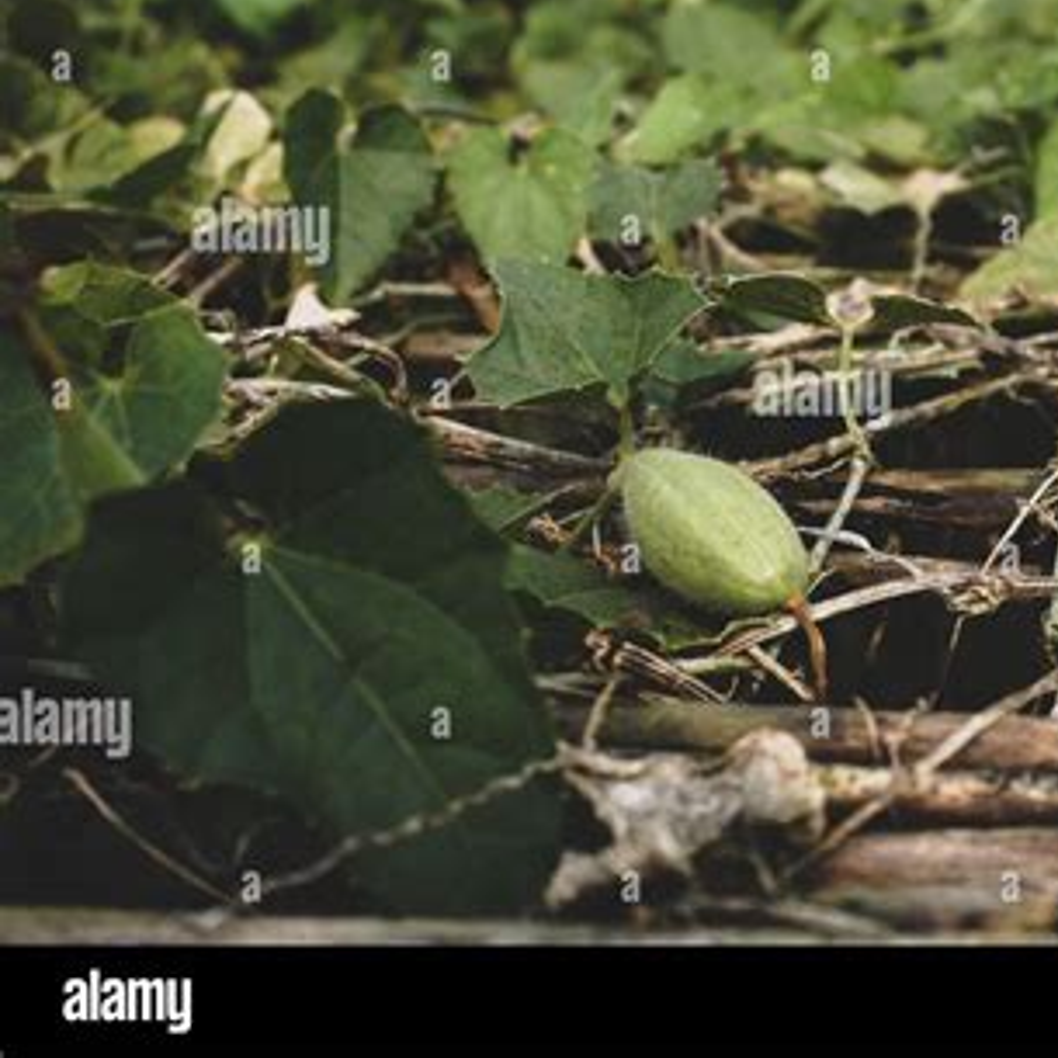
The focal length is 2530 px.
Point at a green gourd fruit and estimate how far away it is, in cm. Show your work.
Location: (712, 532)
Edge pixels: (622, 463), (799, 601)
Size in the image = √((799 − 622)² + (601 − 463)²) = 224 px
Real size ≈ 5.2 cm
Distance from the camera = focal length × real size ÷ size in the image = 2530 × 5.2 ÷ 224 = 58.7 cm
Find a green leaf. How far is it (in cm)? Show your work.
Location: (331, 650)
Edge pixels: (168, 487), (549, 865)
Size in the image = √((549 − 168)² + (865 − 487)²) = 537 px
Real size ≈ 11.4 cm
Distance from the camera = focal length × real size ÷ size in the image = 2530 × 11.4 ÷ 537 = 53.7 cm
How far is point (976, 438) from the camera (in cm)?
69.7
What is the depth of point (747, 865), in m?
0.547
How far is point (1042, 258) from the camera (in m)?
0.758
